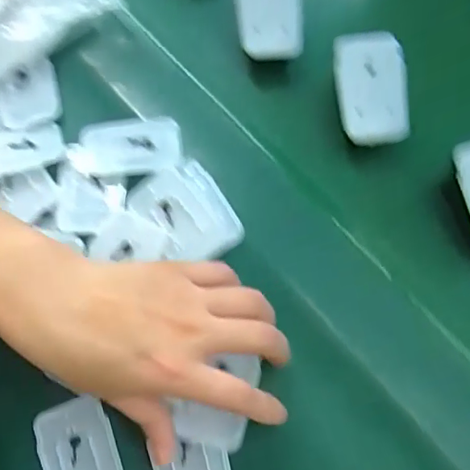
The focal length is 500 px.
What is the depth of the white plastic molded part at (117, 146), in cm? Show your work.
Edges: (66, 154), (181, 141)
Physical size ≈ 8.1 cm
Size in pixels = √((181 - 66)² + (154 - 141)²) = 116 px
Distance from the camera = focal length × physical size / size in pixels = 500 × 8.1 / 116 = 34.9 cm
